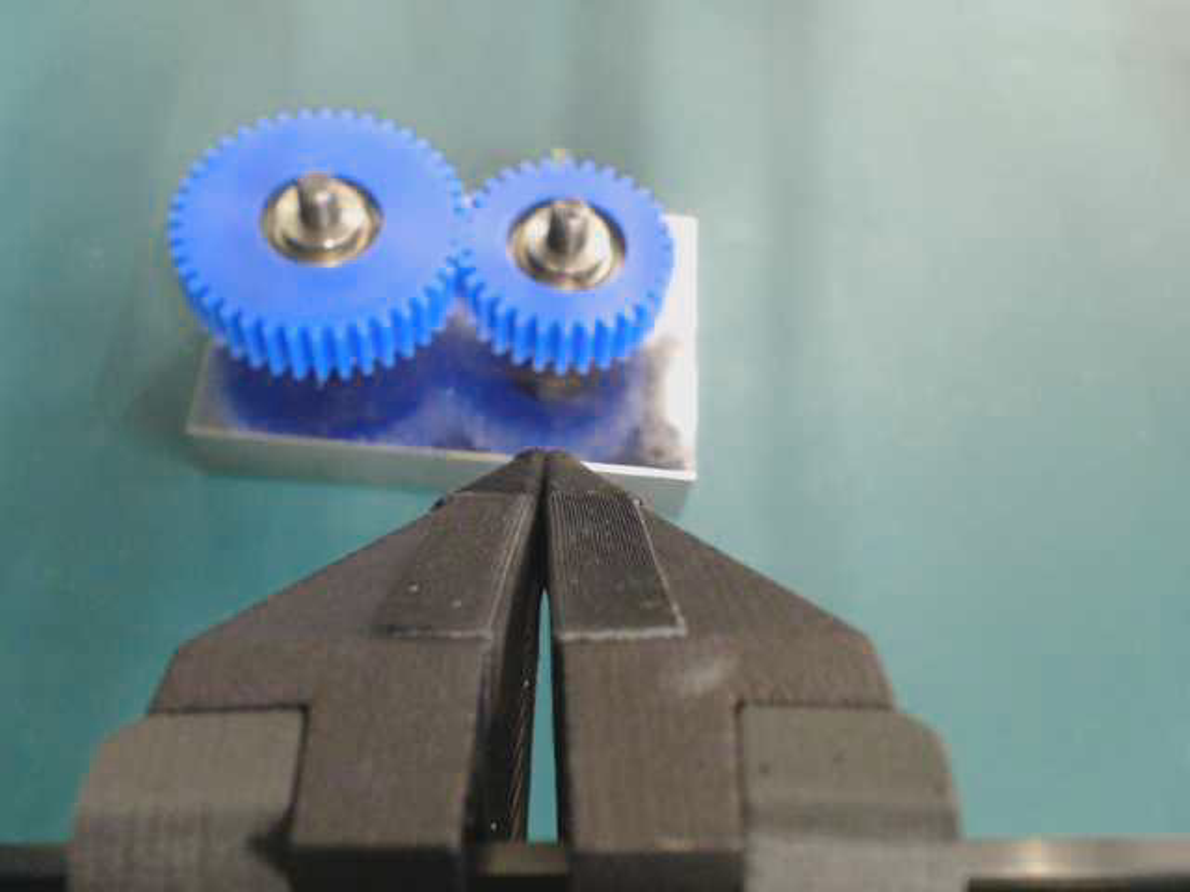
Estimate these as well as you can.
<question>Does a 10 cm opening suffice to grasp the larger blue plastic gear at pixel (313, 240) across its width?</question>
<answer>Yes.</answer>
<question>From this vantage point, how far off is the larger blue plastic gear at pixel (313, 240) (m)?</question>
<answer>Depth: 0.32 m.</answer>
